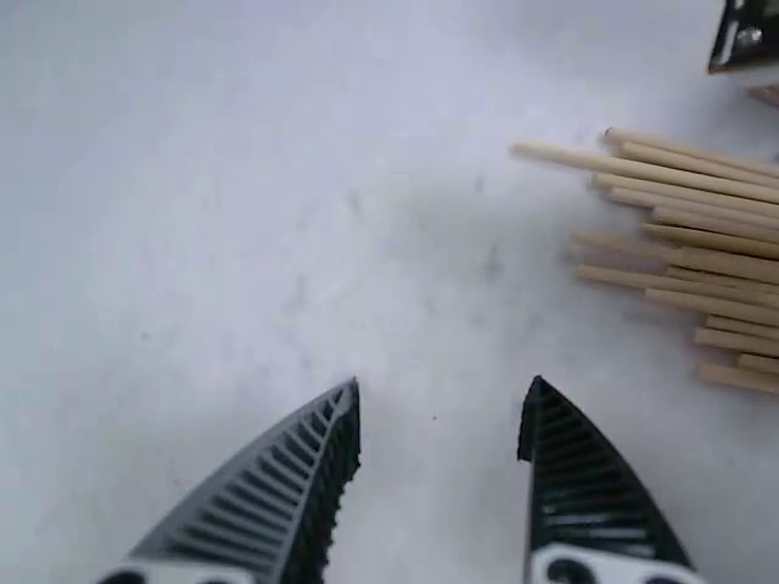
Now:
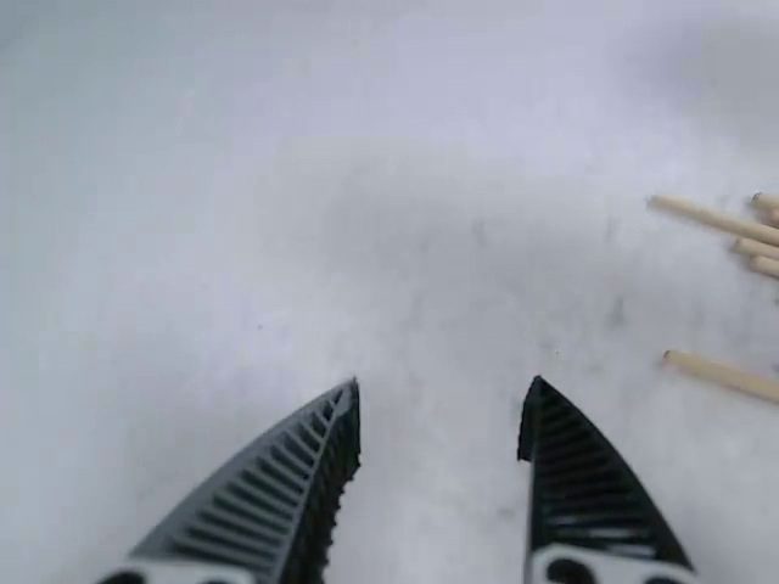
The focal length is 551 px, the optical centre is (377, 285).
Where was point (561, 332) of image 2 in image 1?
[443, 288]
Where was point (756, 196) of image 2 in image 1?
[607, 131]
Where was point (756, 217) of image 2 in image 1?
[608, 151]
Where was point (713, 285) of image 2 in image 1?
[576, 221]
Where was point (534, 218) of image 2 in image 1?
[409, 182]
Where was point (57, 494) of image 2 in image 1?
out of view
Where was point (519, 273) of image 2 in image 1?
[399, 238]
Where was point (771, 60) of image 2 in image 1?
out of view
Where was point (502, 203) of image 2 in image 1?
[377, 173]
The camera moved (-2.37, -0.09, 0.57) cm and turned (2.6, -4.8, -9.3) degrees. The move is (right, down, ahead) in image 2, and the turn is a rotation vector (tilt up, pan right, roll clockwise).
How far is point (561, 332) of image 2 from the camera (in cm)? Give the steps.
In image 1: (443, 288)
Lens distortion: small
Corrected for the turn = (443, 288) rotated by (-2.6, 4.8, 9.3) degrees = (487, 328)
Shift in x = 487 - 561 = -74 px
Pixels from centre = 487 - 377 = 110 px
Depth = (focal length * move right - pixels from centre * move ahead) / shift = (551 * (-2.37) - 110 * 0.57) / (-74) = (-1305.87 - 62.7) / (-74) = -1368.57 / (-74) = 18.5 cm
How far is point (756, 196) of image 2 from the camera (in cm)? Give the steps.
In image 1: (607, 131)
Lens distortion: small
Corrected for the turn = (607, 131) rotated by (-2.6, 4.8, 9.3) degrees = (681, 196)
Shift in x = 681 - 756 = -75 px
Pixels from centre = 681 - 377 = 304 px
Depth = (focal length * move right - pixels from centre * move ahead) / shift = (551 * (-2.37) - 304 * 0.57) / (-75) = (-1305.87 - 173.28) / (-75) = -1479.15 / (-75) = 19.7 cm
